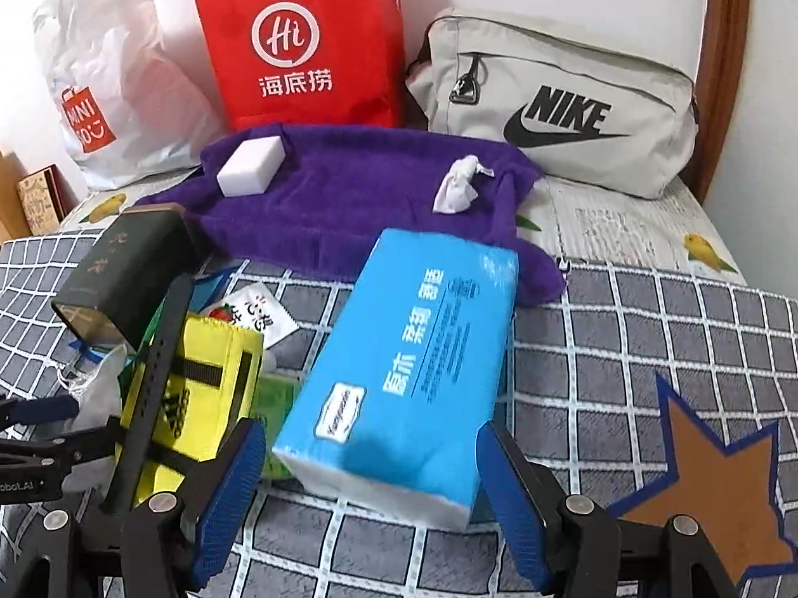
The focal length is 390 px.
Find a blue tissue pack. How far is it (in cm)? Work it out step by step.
Position in the image: (414, 363)
Opposite edges: (315, 363), (498, 390)
Size in pixels = √((498 - 315)² + (390 - 363)²) = 185 px
Actual size ≈ 8.5 cm
Distance = focal length × actual size / size in pixels = 390 × 8.5 / 185 = 17.9 cm
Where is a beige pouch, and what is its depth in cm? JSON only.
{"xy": [554, 103], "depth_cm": 32.6}
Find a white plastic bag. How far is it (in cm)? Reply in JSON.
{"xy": [110, 78], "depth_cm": 31.8}
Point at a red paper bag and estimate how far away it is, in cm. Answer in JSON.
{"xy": [300, 33], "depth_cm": 34.6}
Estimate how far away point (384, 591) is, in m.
0.157
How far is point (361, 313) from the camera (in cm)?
19.9
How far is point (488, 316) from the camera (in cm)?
18.7
